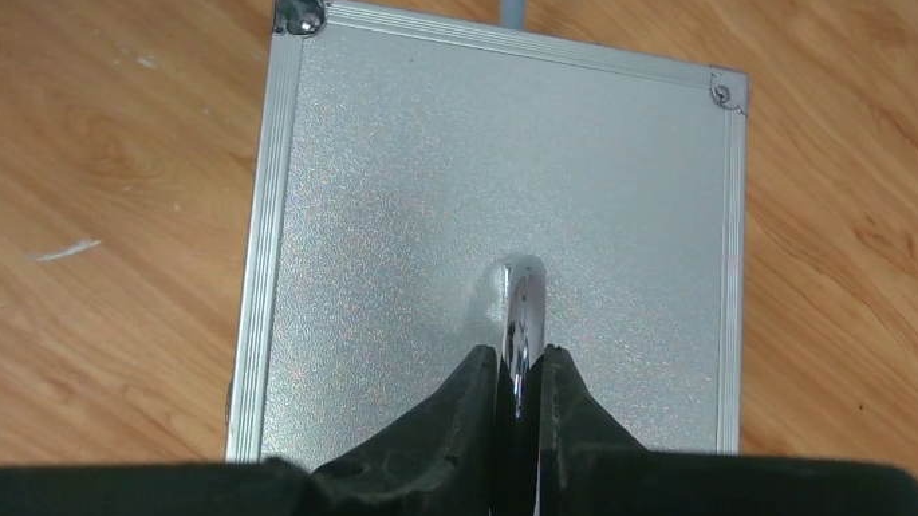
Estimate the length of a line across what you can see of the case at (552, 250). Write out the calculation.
Physical size: about 14.9 cm
Edges: (251, 224), (741, 267)
Size in the image = sqrt((741 - 251)^2 + (267 - 224)^2) = 492 px
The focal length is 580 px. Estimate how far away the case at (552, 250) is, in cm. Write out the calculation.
Depth = focal length * physical size / size in the image = 580 * 14.9 / 492 = 17.6 cm
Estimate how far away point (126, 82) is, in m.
0.297
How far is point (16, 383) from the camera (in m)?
0.275
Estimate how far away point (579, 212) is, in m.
0.178
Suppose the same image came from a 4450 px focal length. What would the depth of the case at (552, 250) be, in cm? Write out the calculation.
Depth = focal length * physical size / size in the image = 4450 * 14.9 / 492 = 134.8 cm
